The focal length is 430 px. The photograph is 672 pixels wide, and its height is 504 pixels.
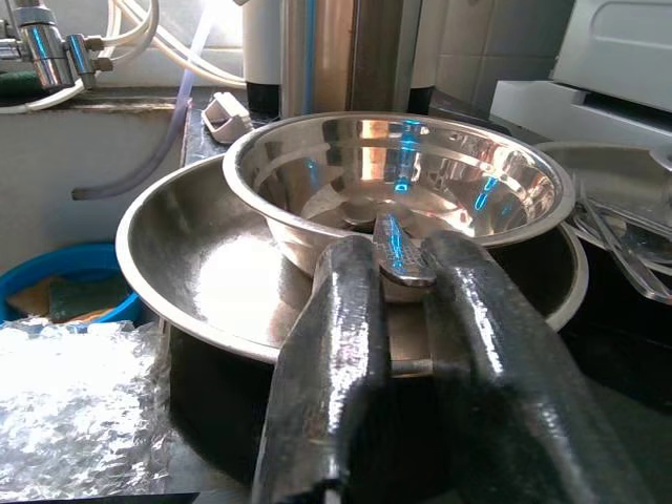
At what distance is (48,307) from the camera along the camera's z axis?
0.453 meters

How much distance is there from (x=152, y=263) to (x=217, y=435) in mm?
67

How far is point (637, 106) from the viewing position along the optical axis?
15.15 inches

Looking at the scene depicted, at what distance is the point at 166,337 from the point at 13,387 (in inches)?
1.58

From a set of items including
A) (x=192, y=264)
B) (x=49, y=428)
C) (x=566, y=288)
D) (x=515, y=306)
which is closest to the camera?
(x=515, y=306)

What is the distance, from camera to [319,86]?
1.009ft

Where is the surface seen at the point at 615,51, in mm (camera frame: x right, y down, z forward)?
(254, -175, 371)

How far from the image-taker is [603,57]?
15.04 inches

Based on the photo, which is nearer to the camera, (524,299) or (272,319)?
(524,299)

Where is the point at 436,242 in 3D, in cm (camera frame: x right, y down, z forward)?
(2.2, -0.1, 9.0)

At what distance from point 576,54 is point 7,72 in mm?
564

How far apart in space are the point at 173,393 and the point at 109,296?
1.315ft

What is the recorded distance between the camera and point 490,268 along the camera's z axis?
2.91 inches

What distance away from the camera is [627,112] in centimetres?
37.9

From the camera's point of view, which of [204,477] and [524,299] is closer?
[524,299]

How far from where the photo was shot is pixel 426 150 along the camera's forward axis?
0.205 m

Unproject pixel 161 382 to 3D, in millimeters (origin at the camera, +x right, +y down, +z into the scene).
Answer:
(-49, 39, 119)

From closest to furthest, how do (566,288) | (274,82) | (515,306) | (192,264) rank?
(515,306)
(566,288)
(192,264)
(274,82)

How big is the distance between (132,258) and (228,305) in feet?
0.136

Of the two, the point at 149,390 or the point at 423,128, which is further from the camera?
the point at 423,128

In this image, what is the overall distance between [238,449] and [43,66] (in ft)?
1.012

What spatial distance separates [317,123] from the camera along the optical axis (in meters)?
0.209

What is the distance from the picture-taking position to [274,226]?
15.6 cm
